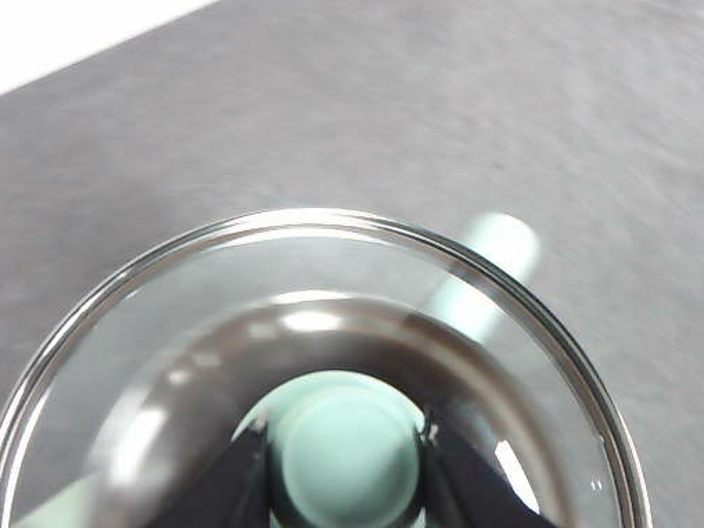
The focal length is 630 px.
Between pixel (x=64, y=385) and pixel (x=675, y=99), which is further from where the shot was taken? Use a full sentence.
Depth comparison of pixel (x=675, y=99) and pixel (x=64, y=385): the farther is pixel (x=675, y=99).
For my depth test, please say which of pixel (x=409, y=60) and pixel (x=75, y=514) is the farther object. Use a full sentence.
Between pixel (x=409, y=60) and pixel (x=75, y=514), the more distant from the lens is pixel (x=409, y=60).
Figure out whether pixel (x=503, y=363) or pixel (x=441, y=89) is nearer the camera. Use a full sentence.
Of pixel (x=441, y=89) and pixel (x=503, y=363), nearest the camera position is pixel (x=503, y=363).
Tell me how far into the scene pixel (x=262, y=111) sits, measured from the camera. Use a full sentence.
By my estimate, pixel (x=262, y=111) is 49.2 centimetres from the camera.
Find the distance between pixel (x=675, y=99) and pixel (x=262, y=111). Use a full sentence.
The estimated distance from pixel (x=262, y=111) to pixel (x=675, y=99) is 34.4 centimetres.
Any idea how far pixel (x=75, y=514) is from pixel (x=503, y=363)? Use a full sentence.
Pixel (x=75, y=514) and pixel (x=503, y=363) are 13.8 centimetres apart.
